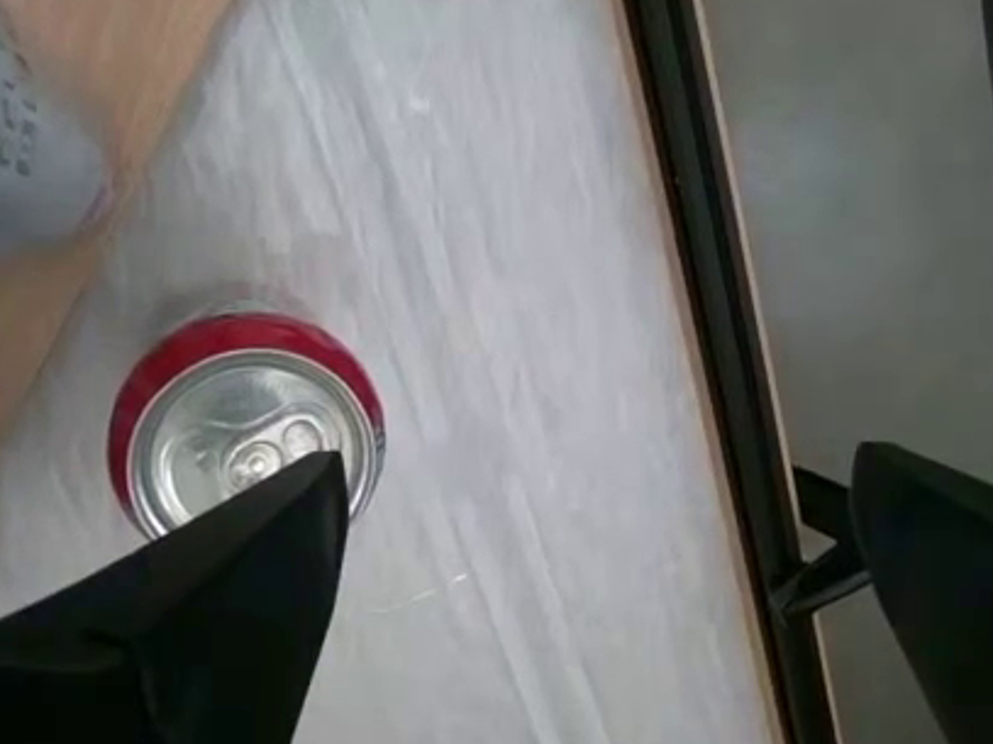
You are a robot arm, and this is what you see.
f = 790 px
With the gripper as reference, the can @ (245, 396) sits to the left.
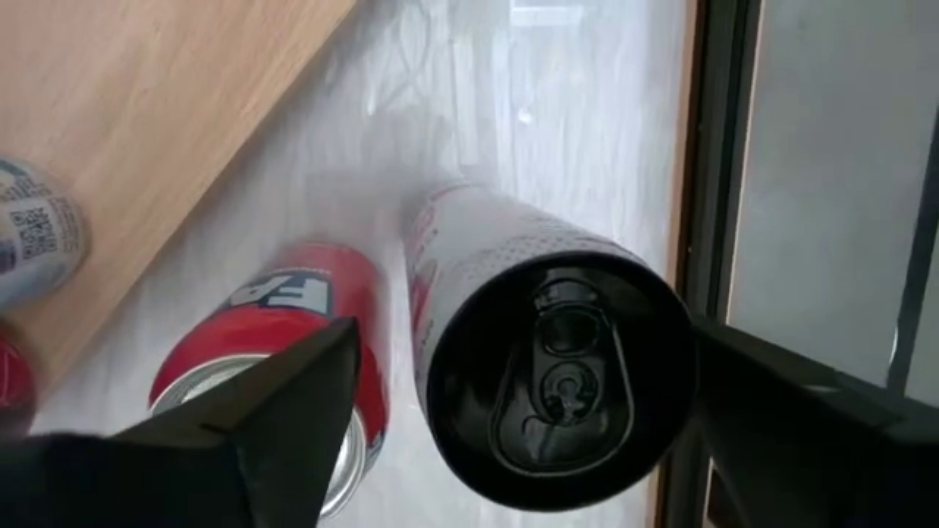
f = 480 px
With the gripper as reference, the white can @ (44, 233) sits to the left.
